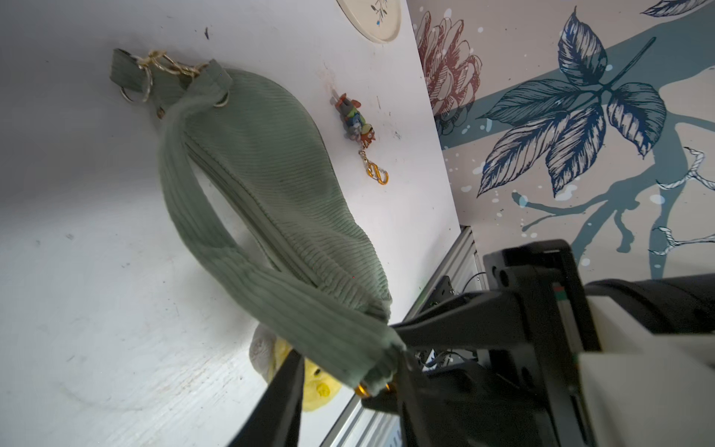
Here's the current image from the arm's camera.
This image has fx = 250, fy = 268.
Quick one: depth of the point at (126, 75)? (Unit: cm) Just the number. 18.6
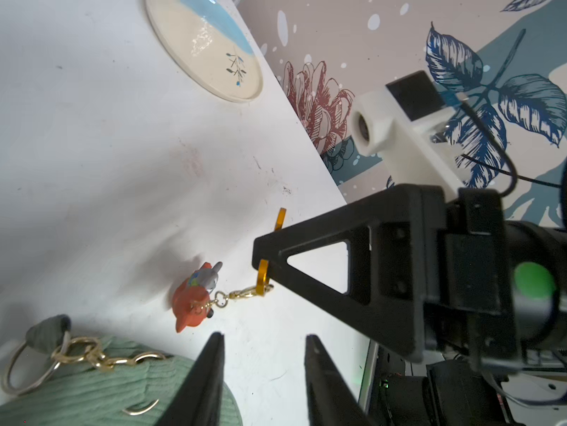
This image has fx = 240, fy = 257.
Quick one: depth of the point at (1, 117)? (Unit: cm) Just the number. 15.6
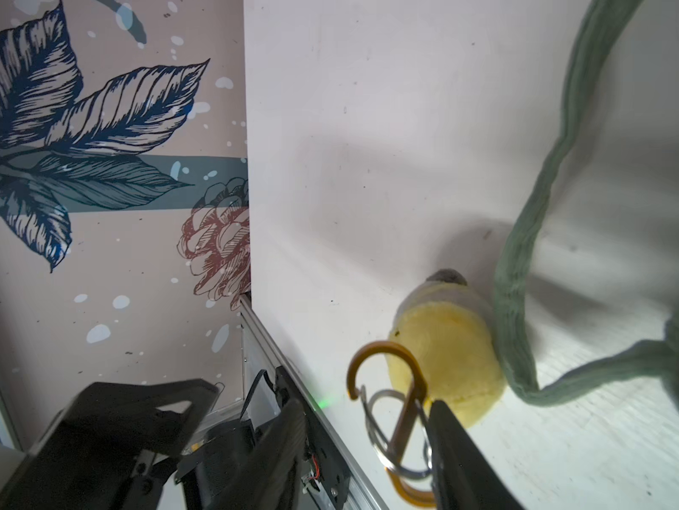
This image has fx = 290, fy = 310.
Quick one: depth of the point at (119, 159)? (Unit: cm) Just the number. 46.6
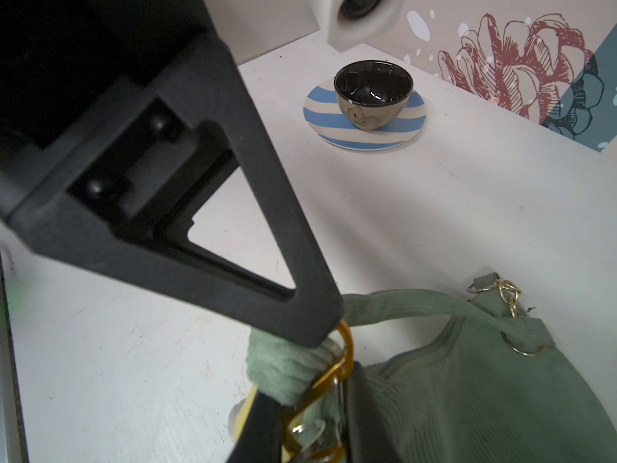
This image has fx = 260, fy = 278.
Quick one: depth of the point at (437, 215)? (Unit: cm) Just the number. 32.4
